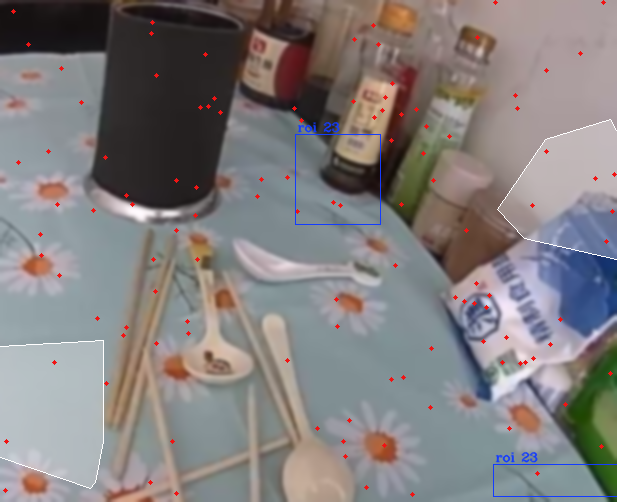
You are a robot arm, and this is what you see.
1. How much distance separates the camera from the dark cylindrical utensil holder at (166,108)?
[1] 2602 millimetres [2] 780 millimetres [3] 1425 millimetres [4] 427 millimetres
[4] 427 millimetres
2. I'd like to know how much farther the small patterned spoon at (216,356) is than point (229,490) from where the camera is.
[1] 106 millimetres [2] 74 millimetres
[2] 74 millimetres
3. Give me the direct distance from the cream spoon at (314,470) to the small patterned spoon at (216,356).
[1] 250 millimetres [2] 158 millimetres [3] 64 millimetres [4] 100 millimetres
[4] 100 millimetres
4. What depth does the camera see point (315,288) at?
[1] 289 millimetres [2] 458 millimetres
[2] 458 millimetres
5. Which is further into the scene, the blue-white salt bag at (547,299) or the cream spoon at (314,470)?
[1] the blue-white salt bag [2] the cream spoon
[1] the blue-white salt bag
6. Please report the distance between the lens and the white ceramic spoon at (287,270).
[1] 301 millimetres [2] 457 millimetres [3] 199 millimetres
[2] 457 millimetres
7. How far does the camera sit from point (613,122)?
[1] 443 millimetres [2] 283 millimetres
[1] 443 millimetres
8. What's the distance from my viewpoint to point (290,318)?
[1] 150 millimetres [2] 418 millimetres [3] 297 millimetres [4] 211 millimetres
[2] 418 millimetres
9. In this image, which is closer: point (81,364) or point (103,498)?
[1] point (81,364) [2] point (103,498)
[2] point (103,498)
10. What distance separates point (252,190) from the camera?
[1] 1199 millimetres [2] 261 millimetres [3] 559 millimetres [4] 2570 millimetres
[3] 559 millimetres
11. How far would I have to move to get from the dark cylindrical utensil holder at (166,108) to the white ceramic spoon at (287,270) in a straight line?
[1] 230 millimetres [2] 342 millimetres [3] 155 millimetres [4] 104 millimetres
[3] 155 millimetres
